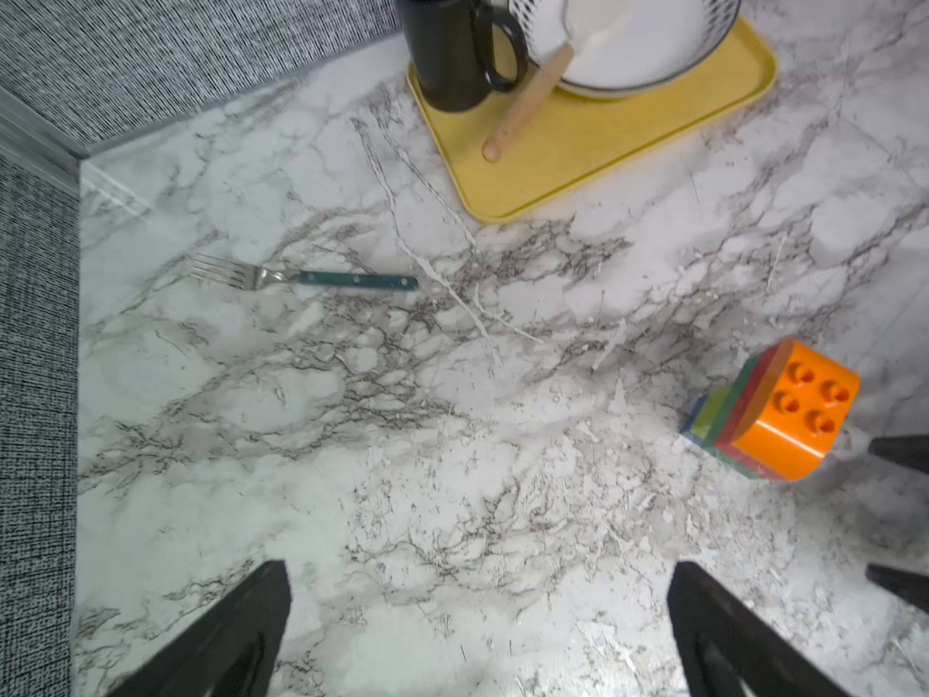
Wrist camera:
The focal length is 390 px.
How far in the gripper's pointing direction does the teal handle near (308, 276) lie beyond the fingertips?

11.5 inches

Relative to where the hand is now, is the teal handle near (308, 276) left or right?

left

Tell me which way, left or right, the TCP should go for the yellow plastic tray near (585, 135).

right

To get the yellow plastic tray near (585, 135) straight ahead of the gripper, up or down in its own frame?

up

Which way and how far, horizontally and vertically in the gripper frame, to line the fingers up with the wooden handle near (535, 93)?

2.0 inches right and 4.9 inches up

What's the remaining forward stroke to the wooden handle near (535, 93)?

12.3 inches

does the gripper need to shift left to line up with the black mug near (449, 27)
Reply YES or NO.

YES

